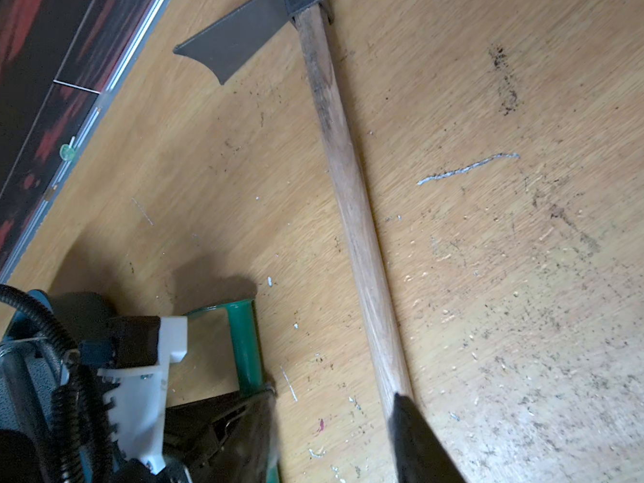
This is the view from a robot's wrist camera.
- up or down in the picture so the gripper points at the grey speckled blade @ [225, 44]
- up
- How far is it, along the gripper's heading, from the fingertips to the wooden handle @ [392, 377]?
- 9.9 centimetres
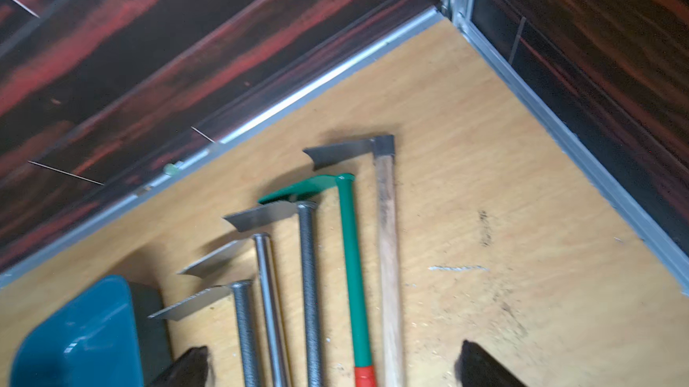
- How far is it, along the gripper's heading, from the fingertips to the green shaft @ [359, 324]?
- 16.3 centimetres
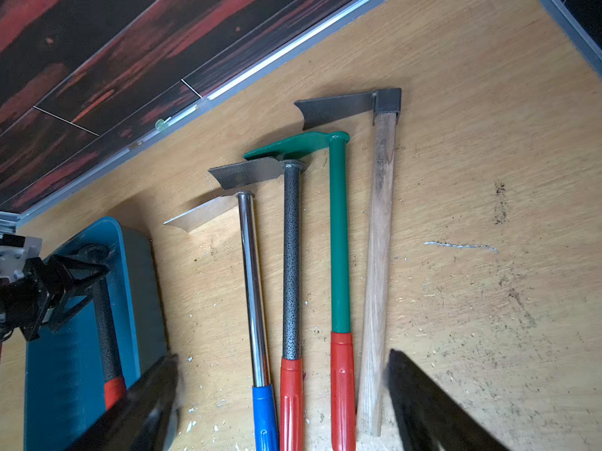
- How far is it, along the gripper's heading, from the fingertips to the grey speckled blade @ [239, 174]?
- 28.2 centimetres
